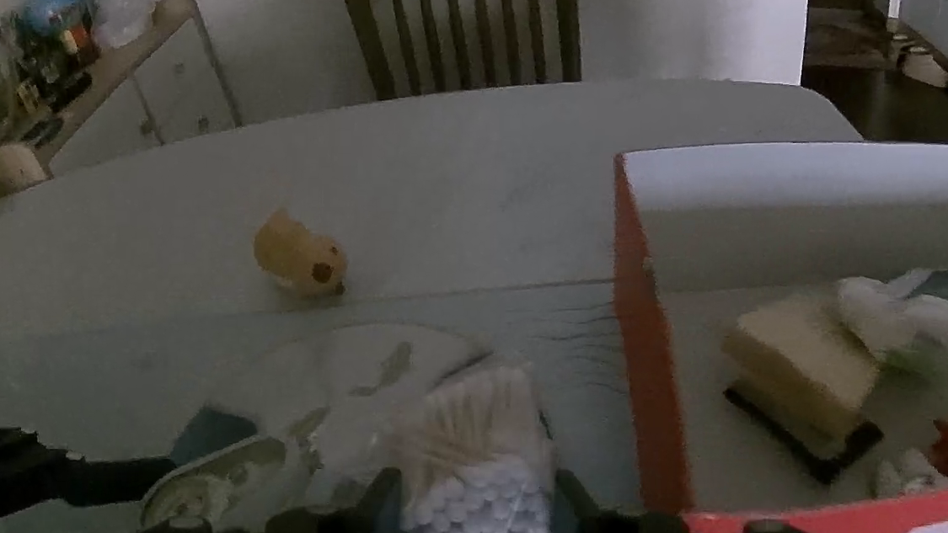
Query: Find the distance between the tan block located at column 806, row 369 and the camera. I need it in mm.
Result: 267 millimeters.
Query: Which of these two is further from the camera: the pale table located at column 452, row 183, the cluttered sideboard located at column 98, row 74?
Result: The cluttered sideboard.
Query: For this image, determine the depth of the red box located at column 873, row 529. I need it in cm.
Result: 19 centimeters.
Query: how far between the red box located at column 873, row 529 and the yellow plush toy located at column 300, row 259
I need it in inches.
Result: 14 inches.
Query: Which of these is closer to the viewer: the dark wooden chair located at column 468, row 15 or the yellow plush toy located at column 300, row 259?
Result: The yellow plush toy.
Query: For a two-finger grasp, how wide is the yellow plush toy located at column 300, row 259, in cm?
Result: 5 centimeters.
